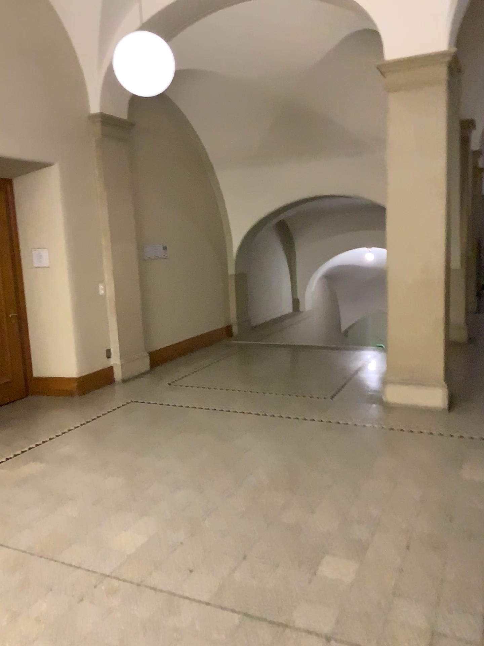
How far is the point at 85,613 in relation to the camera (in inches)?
98.8

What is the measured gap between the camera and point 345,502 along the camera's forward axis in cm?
344

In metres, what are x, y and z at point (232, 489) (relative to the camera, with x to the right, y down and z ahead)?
(-0.06, 1.20, 3.69)

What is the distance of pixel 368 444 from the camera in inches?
171

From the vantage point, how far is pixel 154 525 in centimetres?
327

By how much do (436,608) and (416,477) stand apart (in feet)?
4.43

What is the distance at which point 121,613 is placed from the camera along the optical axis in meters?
2.50

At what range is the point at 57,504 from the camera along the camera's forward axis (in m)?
3.57

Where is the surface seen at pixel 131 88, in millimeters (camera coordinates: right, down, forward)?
(-895, -1853, 4355)

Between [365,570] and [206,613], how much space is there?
0.84 meters

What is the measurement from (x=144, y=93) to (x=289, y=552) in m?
3.62

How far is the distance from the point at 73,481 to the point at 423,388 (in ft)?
10.3

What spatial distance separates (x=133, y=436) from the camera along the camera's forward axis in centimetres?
476

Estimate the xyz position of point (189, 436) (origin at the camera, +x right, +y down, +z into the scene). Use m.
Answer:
(-0.46, 1.06, 4.72)

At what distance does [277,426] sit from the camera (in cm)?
487

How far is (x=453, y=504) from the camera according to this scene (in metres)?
3.33
